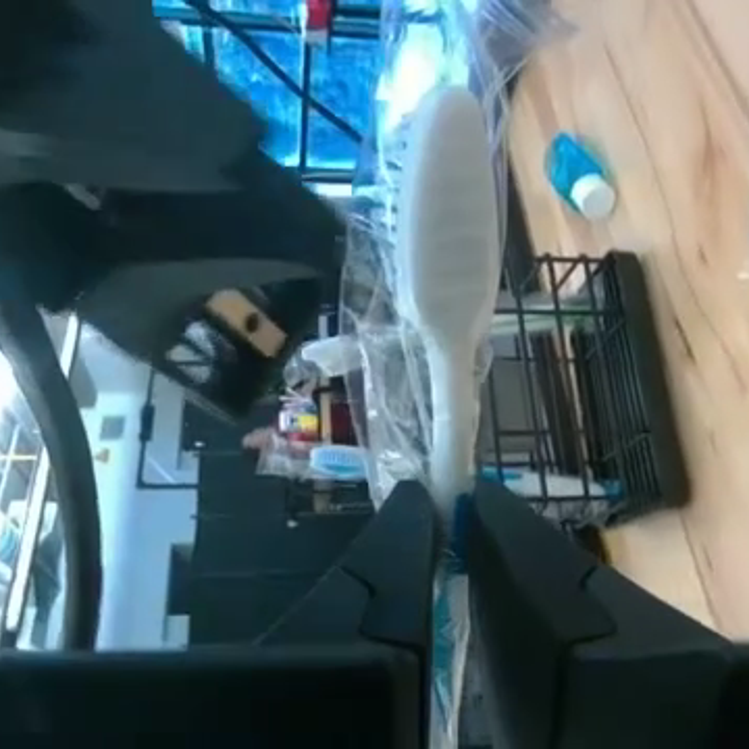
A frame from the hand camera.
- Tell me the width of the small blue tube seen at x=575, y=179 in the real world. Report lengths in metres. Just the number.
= 0.037
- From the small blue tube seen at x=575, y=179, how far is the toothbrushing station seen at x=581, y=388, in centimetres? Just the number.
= 14.1
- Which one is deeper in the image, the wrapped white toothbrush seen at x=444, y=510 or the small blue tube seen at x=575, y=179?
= small blue tube
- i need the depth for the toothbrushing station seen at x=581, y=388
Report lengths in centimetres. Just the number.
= 44.0
